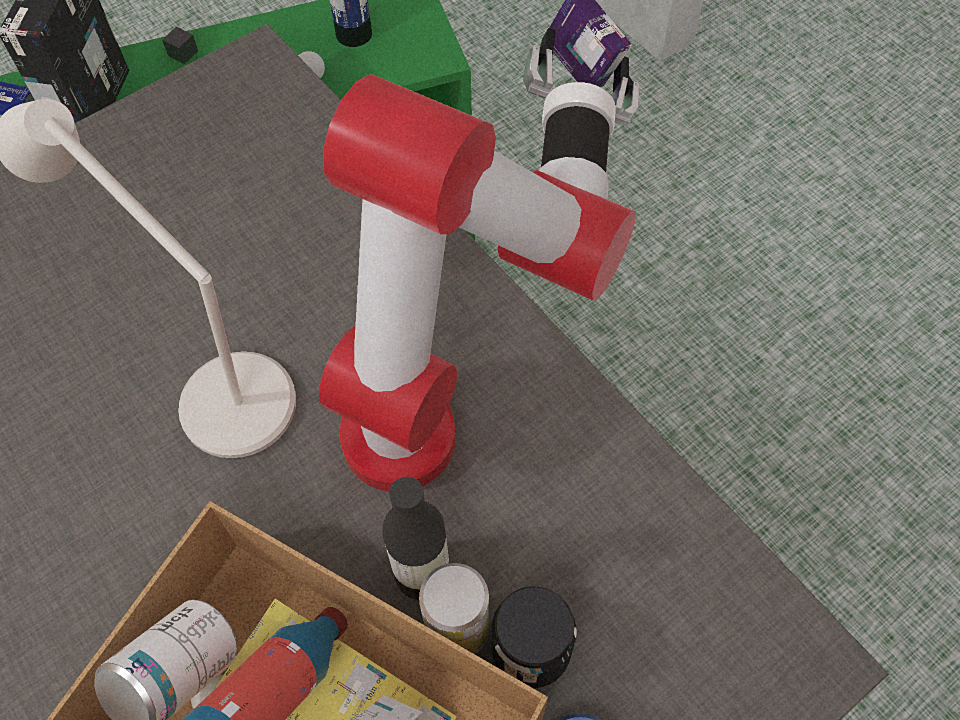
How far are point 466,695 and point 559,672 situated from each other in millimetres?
100

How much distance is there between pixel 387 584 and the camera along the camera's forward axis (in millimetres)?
1080

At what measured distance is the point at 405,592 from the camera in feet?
3.49

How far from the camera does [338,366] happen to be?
100.9 centimetres

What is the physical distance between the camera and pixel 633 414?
1.18 meters

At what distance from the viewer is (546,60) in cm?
110.3

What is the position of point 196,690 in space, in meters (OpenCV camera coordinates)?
(-0.255, 0.298, 0.908)

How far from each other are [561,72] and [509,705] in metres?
1.89

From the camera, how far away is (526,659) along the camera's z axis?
0.95m

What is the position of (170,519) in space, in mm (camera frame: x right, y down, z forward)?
(-344, 177, 1119)

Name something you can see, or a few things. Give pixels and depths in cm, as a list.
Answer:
- can (456, 605): 94.5 cm
- box (588, 41): 113.0 cm

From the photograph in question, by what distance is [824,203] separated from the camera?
234.4cm

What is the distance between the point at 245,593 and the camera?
1074mm

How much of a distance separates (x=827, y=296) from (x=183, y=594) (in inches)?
64.61

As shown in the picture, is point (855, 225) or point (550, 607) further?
point (855, 225)

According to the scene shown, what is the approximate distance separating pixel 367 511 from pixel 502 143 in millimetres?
1504

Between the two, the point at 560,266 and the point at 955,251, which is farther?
the point at 955,251

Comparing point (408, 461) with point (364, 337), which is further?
point (408, 461)
